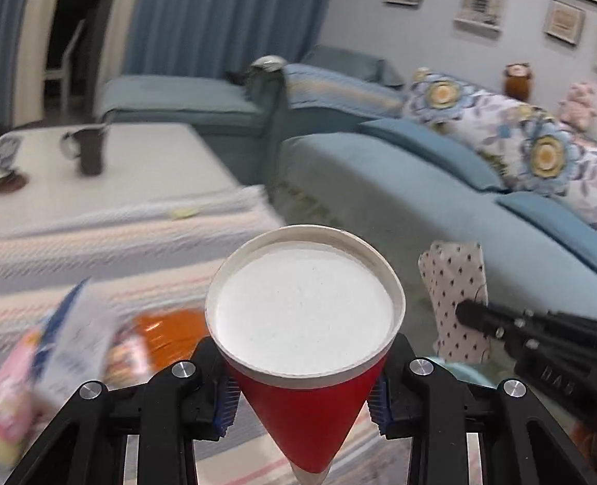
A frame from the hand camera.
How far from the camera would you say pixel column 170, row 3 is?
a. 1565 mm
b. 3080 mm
a. 1565 mm
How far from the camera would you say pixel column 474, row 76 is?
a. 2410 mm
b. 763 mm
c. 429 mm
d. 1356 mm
d. 1356 mm
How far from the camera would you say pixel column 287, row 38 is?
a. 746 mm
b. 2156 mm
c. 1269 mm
b. 2156 mm
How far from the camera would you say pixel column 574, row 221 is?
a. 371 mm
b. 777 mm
b. 777 mm
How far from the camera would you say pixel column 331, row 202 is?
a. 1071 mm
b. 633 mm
a. 1071 mm
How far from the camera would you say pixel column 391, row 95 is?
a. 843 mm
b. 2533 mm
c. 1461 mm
c. 1461 mm
